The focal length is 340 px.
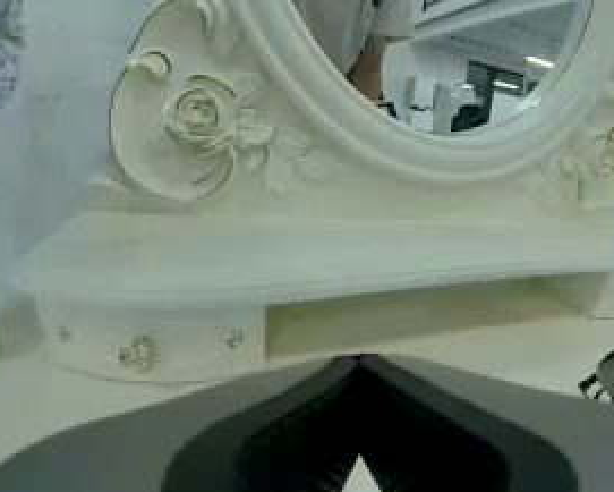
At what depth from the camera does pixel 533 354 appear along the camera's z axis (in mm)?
296

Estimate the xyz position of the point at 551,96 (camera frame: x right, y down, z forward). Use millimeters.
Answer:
(306, -181, 338)

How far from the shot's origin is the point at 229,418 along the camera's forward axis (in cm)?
8.0

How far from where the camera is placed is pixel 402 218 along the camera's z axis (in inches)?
14.08

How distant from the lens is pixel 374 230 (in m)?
0.34

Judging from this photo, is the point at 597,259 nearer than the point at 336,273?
No

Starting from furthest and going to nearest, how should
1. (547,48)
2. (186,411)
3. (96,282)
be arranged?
(547,48)
(96,282)
(186,411)

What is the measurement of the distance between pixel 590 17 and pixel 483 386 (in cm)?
52.0

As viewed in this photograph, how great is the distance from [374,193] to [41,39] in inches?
14.94

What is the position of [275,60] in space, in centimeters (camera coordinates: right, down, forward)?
(-3.0, -15.7, 26.5)

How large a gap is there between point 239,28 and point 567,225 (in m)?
0.46

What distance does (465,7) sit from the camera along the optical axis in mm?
3972

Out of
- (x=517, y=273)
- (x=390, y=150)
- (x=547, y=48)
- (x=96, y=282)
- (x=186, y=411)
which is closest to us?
(x=186, y=411)

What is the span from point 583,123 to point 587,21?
0.15 metres

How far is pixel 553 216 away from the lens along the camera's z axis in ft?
1.29

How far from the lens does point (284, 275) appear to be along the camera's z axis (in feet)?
0.78

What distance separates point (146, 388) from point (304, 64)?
29.0cm

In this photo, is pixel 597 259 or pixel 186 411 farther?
pixel 597 259

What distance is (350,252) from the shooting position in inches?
11.05

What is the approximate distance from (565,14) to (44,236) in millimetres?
4768

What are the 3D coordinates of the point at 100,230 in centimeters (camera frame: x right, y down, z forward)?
(-17.9, -1.0, 28.0)

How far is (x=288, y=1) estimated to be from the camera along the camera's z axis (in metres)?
0.24

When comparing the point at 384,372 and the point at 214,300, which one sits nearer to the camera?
the point at 384,372
